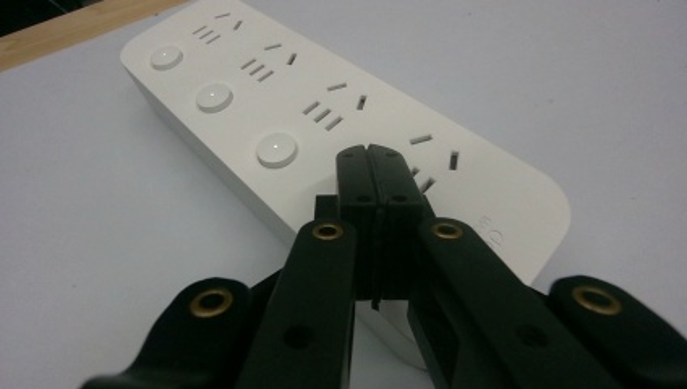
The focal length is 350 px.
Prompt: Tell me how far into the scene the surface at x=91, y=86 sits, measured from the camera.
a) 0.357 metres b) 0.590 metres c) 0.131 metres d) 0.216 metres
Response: d)

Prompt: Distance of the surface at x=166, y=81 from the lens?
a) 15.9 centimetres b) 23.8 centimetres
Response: a)

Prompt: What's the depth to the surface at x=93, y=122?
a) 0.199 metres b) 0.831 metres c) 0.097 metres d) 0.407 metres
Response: a)

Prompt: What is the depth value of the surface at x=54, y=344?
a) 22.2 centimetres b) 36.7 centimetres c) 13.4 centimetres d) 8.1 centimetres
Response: c)

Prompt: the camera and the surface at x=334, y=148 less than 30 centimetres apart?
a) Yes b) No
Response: a)

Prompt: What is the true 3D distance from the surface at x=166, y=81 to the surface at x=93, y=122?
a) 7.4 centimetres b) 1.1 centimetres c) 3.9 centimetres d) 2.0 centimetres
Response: a)

